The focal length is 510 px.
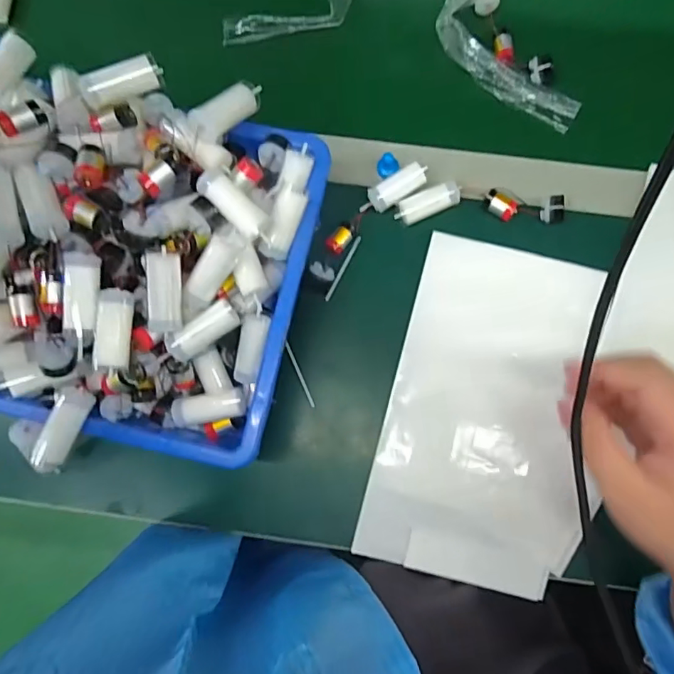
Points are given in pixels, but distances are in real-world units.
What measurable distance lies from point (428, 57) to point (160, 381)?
1.445 feet

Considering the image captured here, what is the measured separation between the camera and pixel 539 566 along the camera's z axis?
14.79 inches

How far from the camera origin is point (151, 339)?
0.350 m

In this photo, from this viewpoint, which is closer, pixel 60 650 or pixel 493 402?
pixel 60 650

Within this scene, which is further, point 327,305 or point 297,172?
point 327,305

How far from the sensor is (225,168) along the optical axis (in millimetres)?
359

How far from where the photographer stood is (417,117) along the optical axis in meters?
0.595

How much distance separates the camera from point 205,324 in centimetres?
34.7

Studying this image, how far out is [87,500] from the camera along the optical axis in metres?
0.425

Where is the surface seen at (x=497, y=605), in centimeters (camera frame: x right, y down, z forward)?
(12.1, 20.2, 37.0)

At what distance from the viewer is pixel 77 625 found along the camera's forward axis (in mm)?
231

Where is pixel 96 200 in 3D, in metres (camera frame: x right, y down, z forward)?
(-0.153, -0.087, 0.349)

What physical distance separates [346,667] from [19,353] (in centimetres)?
29.3

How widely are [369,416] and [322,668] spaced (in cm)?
20.1

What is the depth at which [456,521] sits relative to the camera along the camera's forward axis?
1.273ft

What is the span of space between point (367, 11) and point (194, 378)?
43.0 cm

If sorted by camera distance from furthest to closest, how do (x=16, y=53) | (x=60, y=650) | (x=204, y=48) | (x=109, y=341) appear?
1. (x=204, y=48)
2. (x=16, y=53)
3. (x=109, y=341)
4. (x=60, y=650)

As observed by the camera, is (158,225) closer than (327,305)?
Yes

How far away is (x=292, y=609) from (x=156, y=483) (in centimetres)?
18.9

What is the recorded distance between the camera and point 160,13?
535 millimetres

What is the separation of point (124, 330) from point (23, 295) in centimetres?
6.5

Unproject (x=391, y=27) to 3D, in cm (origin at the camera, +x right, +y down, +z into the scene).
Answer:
(5.9, -32.7, 55.1)

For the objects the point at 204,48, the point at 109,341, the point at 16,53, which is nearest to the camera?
the point at 109,341
